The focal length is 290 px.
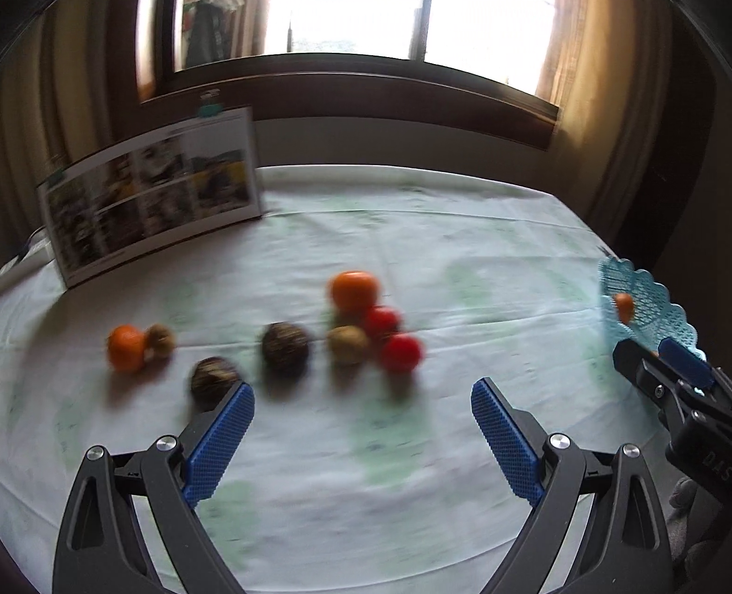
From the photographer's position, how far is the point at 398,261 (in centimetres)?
28.8

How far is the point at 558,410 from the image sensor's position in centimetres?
17.9

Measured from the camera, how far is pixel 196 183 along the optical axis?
0.881ft

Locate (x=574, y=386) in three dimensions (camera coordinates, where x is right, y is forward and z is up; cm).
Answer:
(18.3, 19.5, -7.7)

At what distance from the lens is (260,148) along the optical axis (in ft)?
1.941

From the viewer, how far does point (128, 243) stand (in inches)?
9.69

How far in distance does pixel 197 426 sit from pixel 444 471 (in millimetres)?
144

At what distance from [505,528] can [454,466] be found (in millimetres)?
59

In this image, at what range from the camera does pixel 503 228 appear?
0.368m

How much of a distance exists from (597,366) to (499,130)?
0.731 m

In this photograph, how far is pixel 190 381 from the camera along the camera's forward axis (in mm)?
155

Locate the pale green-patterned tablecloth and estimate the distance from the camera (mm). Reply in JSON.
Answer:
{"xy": [413, 237], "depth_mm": 321}

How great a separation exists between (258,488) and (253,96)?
28.16 inches

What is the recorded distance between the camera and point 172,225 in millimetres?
271

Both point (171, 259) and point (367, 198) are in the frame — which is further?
point (367, 198)

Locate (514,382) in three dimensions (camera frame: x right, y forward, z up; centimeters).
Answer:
(11.6, 19.7, -6.6)

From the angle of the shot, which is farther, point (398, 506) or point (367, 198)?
point (367, 198)

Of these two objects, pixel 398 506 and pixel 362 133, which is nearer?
pixel 398 506
